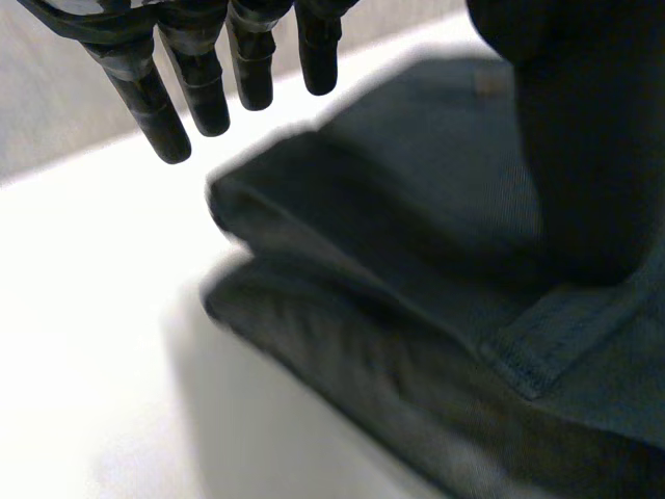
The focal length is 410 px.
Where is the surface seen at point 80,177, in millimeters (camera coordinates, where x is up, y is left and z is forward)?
(91, 305, 488)

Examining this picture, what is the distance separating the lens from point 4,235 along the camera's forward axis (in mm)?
404

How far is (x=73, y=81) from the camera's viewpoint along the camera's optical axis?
1.663 ft

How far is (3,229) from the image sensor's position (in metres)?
0.415

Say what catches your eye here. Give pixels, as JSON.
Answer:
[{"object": "stitched hem", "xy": [540, 359]}]

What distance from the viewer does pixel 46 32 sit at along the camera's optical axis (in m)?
0.476

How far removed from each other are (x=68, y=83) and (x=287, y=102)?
27.3 cm

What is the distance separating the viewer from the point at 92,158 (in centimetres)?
52.8

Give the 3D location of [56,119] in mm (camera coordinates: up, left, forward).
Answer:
(170, 351, 513)

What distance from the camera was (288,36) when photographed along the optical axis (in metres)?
0.628

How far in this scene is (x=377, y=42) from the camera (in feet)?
2.348

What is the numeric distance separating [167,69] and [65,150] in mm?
172

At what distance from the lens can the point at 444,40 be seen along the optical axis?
69.4 centimetres
